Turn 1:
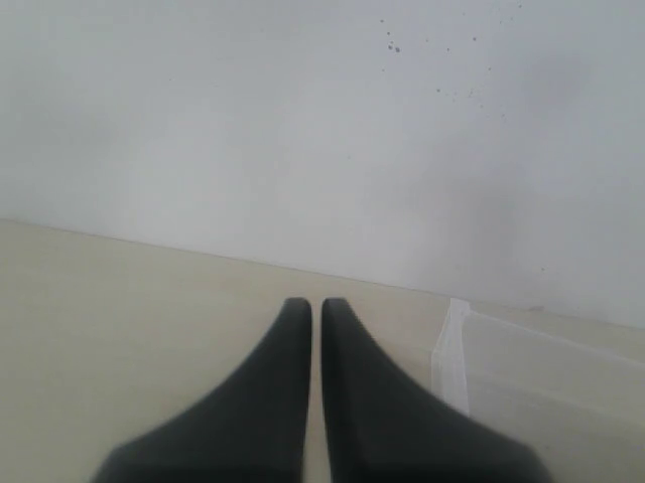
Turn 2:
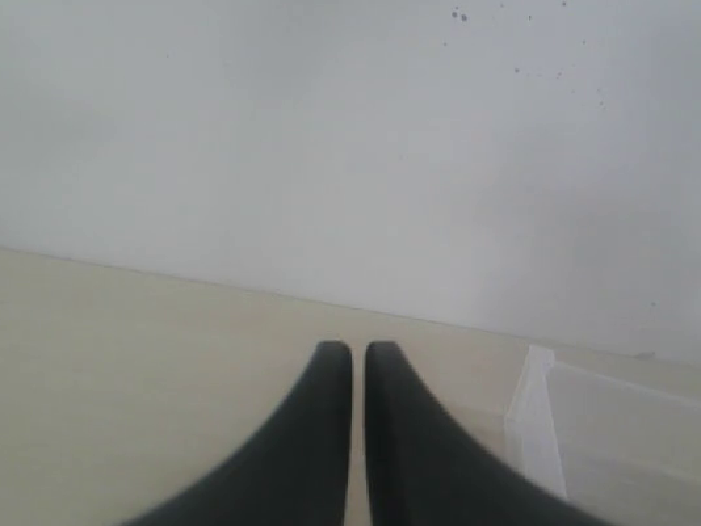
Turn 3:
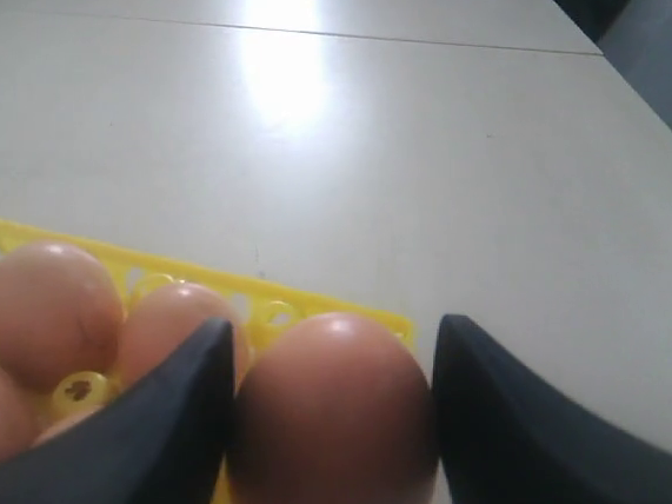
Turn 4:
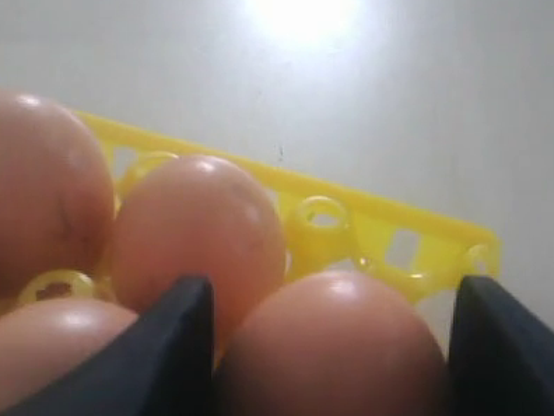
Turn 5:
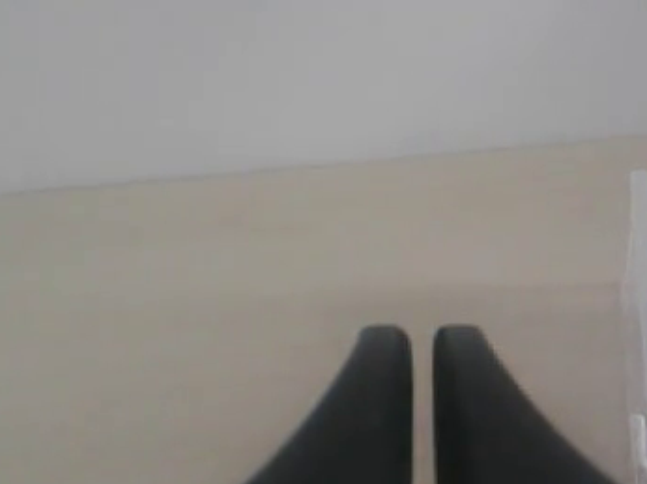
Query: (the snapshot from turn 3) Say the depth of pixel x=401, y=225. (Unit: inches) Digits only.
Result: 13.5
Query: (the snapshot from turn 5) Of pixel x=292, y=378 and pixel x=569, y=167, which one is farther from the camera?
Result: pixel x=569, y=167
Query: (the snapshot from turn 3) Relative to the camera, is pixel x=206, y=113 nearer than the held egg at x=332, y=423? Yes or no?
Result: No.
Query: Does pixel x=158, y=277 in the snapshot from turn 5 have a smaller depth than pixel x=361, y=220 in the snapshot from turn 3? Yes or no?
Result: No.
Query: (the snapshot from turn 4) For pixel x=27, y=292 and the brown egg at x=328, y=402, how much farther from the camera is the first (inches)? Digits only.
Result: 1.8
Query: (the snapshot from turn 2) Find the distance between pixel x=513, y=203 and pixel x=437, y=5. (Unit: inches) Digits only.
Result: 6.5
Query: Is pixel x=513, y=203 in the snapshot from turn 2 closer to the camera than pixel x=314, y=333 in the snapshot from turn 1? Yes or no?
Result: No.
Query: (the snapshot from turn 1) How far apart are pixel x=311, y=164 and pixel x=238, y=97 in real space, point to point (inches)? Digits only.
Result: 4.1
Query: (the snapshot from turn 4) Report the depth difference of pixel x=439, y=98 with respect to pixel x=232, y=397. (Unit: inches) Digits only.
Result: 8.2
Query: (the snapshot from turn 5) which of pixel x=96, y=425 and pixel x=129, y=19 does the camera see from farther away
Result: pixel x=129, y=19
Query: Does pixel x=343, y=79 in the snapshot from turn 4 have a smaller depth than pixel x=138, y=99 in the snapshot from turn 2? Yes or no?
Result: Yes.
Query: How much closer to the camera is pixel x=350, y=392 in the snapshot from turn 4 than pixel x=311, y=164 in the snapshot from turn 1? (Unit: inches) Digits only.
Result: 17.1
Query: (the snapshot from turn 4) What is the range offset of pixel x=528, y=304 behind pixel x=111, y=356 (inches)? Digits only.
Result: 5.7
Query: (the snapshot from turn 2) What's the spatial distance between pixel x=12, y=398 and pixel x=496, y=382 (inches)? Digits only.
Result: 14.3
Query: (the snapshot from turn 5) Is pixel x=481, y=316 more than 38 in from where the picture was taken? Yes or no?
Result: No.
